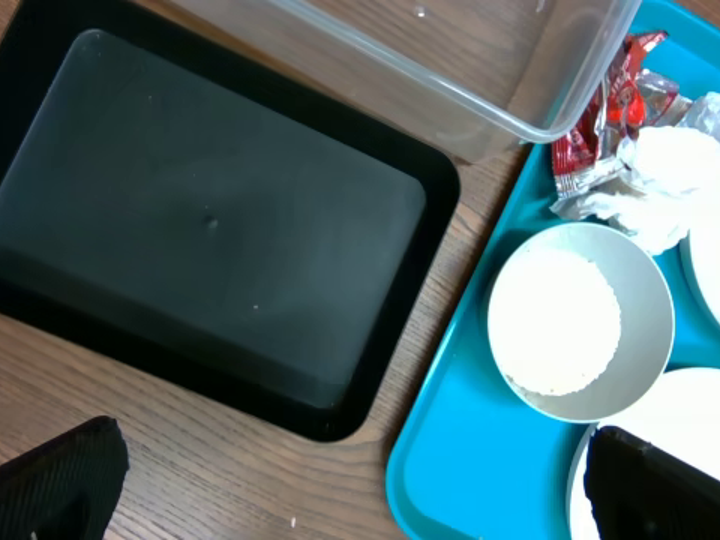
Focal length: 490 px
Does the gap between the lens and the point at (125, 501) exceed 0.4 meters? Yes or no? -> no
Find the distance between the point at (684, 336) and the camera. (in m) -> 0.350 meters
the depth at the point at (609, 51)? (in m) -> 0.248 meters
If you measured straight from the point at (609, 51) to the point at (66, 62) with a ruler, what would you get? (in m) -> 0.318 meters
How much distance separates the camera from the point at (612, 66)? (in m) -> 0.323 meters
The point at (66, 62) — depth? (in m) -> 0.304 meters
